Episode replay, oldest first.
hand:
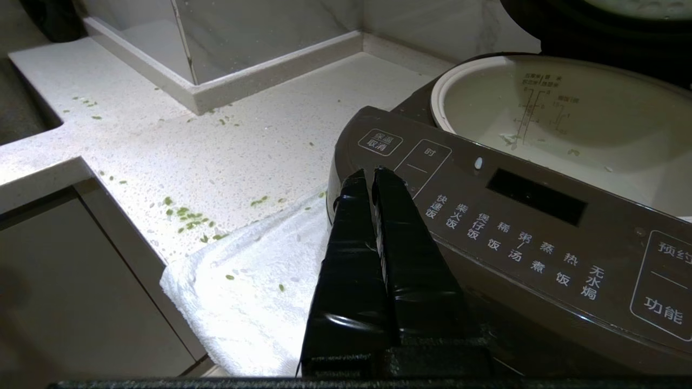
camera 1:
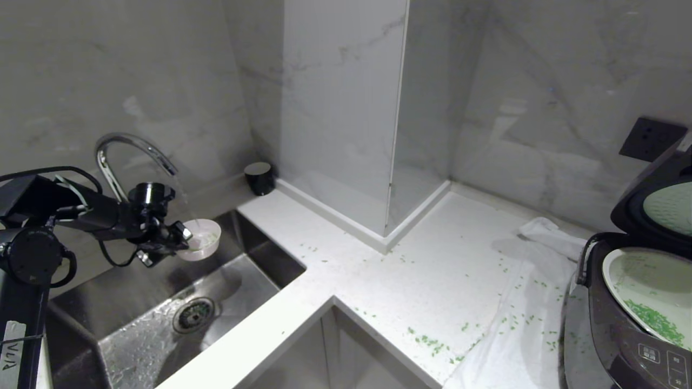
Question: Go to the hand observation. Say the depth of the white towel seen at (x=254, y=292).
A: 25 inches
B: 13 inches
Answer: B

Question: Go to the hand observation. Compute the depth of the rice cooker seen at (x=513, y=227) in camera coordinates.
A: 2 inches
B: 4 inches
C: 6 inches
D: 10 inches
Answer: C

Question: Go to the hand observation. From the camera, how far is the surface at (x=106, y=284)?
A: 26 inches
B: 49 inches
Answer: A

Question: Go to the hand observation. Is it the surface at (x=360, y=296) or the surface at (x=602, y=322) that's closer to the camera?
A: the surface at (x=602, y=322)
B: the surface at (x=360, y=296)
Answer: B

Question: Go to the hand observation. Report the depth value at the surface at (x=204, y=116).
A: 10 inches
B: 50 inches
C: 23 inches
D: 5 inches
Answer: C

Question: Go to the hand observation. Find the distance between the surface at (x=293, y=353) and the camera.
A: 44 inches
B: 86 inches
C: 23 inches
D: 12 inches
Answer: D

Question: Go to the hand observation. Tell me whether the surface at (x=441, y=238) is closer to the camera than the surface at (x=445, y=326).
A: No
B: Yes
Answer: A

